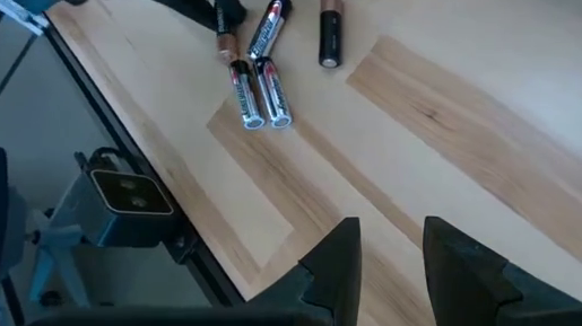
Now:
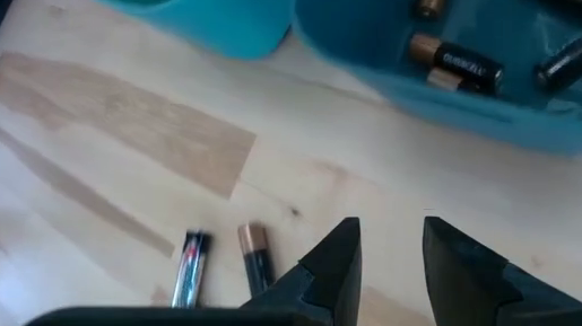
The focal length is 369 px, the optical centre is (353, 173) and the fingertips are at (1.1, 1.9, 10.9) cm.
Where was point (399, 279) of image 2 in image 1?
[465, 59]
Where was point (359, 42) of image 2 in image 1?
out of view
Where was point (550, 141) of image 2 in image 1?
out of view
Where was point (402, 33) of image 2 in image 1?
out of view
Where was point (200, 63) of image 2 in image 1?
out of view
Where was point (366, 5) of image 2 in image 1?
out of view
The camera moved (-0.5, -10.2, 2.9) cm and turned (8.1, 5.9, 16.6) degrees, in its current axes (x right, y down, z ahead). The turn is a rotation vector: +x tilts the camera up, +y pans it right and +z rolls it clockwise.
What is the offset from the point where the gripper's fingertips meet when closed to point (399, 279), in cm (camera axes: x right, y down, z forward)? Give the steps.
Same point in image 1: (465, 59)
Lens distortion: small
Corrected for the turn = (465, 59) rotated by (-8.1, -5.9, -16.6) degrees = (394, 95)
Parallax in y = 95 - 279 = -184 px
Pixels from centre = 95 - 173 = -78 px
Depth = (focal length * move down - pixels from centre * move ahead) / parallax = (369 * (-10.2) - (-78) * 2.9) / (-184) = (-3763.8 - (-226.2)) / (-184) = -3537.6 / (-184) = 19.2 cm
Right of the camera = (x - centre x) * depth / focal length = (399 - 353) * 19.2 / 369 = 2.4 cm
Down from the camera = (y - centre y) * depth / focal length = (279 - 173) * 19.2 / 369 = 5.5 cm
Offset = (right, down, depth) - fingertips = (2.4, 5.5, 19.2) - (1.1, 1.9, 10.9) = (1.3, 3.6, 8.3) cm
Between the fingers? no
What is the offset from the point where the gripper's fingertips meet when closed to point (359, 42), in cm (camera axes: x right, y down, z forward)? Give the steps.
Same point in image 1: out of view, so can't triangulate
Estimated depth: about 18.4 cm
Right of the camera = (x - centre x) * depth / focal length = (359 - 353) * 18.4 / 369 = 0.3 cm
Down from the camera = (y - centre y) * depth / focal length = (42 - 173) * 18.4 / 369 = -6.5 cm
Offset = (right, down, depth) - fingertips = (0.3, -6.5, 18.4) - (1.1, 1.9, 10.9) = (-0.8, -8.4, 7.5) cm
Between the fingers? no
